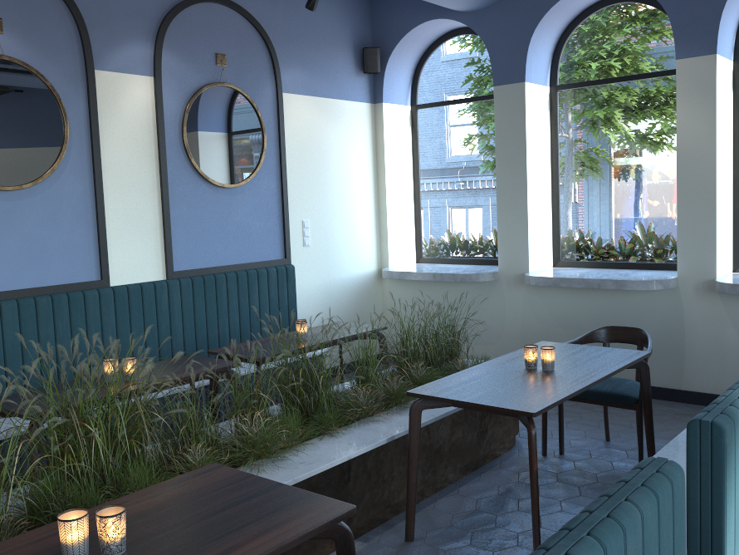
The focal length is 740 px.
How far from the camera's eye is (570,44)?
21.7 ft

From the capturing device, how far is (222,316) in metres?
6.03

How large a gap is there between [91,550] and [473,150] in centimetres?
597

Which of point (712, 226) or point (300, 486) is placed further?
point (712, 226)

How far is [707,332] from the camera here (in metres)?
5.63

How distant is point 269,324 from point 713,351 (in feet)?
11.9

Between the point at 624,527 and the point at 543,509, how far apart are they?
2.42m

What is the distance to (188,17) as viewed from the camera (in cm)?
576

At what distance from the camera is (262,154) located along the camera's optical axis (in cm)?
636

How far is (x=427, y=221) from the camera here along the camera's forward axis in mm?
7851

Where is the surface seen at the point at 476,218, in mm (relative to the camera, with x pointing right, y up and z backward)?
(1086, 596, -7453)

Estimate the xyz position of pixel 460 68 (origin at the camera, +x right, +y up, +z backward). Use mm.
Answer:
(920, 2113, -7387)

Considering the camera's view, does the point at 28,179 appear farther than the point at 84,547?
Yes

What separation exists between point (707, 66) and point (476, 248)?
2834 millimetres

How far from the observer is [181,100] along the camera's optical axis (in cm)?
574

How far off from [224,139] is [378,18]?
235 cm

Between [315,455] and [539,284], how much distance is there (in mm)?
3216

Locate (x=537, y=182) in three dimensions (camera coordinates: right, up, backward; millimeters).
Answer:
(1530, 865, -6642)

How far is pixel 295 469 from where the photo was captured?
3408 mm

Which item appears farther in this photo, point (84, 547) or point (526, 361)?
point (526, 361)

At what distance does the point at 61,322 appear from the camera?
16.4 ft

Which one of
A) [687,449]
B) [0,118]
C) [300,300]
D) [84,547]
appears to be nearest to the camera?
[84,547]

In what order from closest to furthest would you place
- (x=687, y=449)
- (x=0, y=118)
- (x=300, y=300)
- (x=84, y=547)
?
(x=84, y=547) < (x=687, y=449) < (x=0, y=118) < (x=300, y=300)
